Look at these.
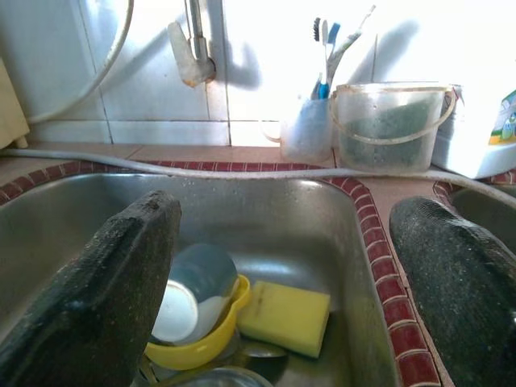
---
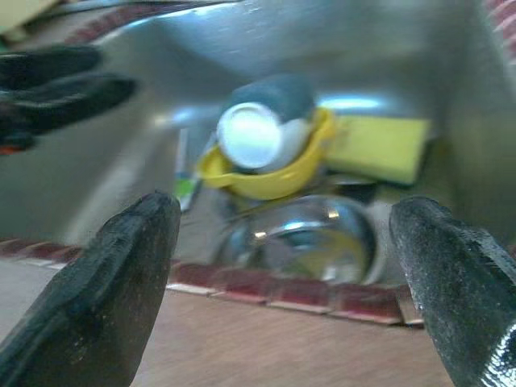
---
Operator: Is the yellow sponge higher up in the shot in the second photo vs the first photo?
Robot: yes
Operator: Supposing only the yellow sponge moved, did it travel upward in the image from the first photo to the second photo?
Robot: yes
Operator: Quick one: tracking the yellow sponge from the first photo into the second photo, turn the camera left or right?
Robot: right
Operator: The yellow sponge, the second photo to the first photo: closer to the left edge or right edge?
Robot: left edge
